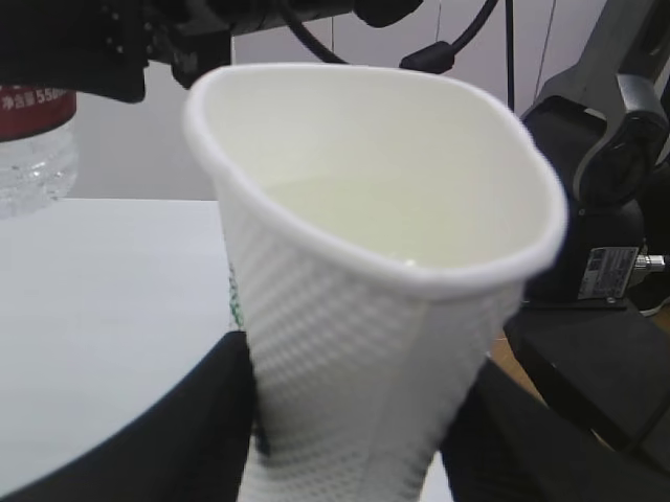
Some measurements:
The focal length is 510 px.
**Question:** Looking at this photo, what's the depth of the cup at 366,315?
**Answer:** approx. 7.0 cm

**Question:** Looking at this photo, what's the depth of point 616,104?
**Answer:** approx. 35.8 cm

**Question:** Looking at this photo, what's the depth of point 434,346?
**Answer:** approx. 7.3 cm

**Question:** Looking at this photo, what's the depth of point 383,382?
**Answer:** approx. 7.8 cm

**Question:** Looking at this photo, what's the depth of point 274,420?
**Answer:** approx. 9.9 cm

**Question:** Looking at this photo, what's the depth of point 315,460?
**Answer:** approx. 9.7 cm

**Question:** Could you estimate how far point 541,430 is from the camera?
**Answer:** approx. 7.8 cm

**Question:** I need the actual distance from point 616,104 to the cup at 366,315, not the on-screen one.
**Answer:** approx. 36.0 cm

